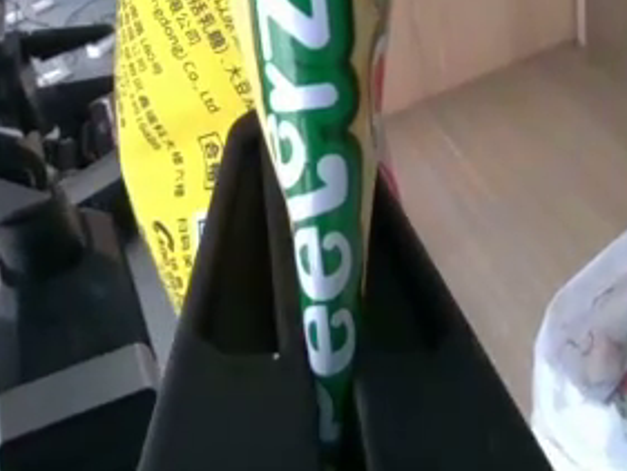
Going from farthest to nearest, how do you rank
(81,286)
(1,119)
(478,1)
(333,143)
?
(478,1), (81,286), (1,119), (333,143)

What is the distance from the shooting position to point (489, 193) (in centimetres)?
76.0

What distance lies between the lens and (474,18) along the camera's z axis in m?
0.811

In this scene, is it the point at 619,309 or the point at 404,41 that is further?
the point at 404,41

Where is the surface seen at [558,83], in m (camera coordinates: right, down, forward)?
(0.270, -0.171, 0.841)

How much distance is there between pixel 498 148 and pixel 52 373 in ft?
1.645

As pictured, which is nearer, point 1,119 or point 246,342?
point 246,342

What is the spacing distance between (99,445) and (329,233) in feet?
1.878

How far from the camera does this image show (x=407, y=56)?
819 mm

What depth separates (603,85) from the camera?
82.1 centimetres

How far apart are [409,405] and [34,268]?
66.1 centimetres

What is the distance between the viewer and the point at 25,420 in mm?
597

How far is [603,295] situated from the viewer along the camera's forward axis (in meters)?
0.574

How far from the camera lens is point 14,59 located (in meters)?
0.570

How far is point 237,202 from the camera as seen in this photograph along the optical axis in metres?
0.092

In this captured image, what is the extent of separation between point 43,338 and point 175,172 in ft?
1.913

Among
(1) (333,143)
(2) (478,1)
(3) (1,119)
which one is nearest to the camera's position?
(1) (333,143)

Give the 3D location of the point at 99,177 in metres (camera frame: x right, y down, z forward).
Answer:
(-0.510, -0.138, 1.700)

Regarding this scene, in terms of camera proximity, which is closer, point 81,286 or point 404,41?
point 81,286

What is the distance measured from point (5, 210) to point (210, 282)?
1.954 feet

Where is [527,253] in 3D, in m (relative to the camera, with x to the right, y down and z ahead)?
(0.191, 0.014, 0.698)

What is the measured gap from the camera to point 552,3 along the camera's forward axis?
2.691ft
